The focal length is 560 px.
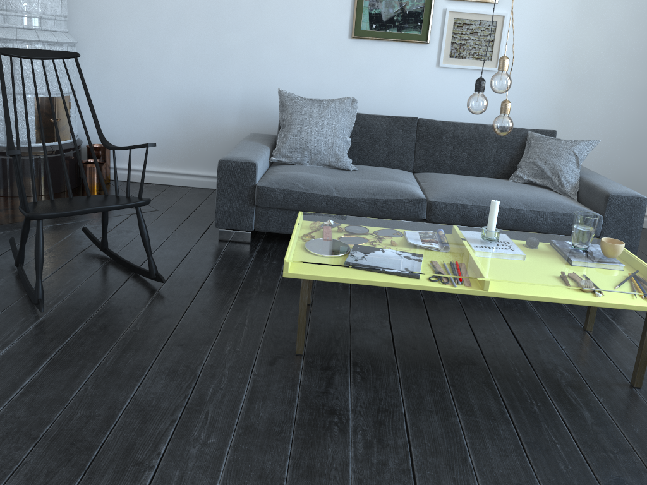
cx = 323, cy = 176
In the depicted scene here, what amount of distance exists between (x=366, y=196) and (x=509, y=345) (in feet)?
3.70

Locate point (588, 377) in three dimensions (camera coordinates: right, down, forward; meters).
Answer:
(1.00, 0.76, 2.09)

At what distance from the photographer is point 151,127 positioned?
4.23 metres

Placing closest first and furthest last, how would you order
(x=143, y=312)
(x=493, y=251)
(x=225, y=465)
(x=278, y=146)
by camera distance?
(x=225, y=465), (x=143, y=312), (x=278, y=146), (x=493, y=251)

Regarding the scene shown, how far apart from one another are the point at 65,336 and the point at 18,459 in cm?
64

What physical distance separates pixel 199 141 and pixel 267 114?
563mm

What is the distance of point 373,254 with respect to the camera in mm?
11204

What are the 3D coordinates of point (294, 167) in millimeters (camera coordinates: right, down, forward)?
(-183, -57, 3460)

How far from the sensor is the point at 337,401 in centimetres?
181

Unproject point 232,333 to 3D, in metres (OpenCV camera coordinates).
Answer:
(-0.36, 0.62, 2.19)

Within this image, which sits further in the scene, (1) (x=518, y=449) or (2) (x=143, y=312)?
(2) (x=143, y=312)

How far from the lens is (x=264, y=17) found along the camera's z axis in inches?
158

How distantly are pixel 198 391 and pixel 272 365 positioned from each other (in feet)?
0.95

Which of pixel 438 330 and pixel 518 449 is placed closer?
pixel 518 449

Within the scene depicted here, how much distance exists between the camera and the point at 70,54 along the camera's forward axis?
9.24 ft

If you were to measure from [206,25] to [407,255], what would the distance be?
26.3ft

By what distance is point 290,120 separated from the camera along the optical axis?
3.54m

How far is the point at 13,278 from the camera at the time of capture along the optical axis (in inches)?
98.4

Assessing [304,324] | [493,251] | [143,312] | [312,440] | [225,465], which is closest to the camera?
[225,465]

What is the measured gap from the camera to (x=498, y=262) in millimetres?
10817

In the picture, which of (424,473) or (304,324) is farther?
(304,324)

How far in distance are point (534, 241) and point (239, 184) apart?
9.18 meters

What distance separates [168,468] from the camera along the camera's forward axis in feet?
4.84
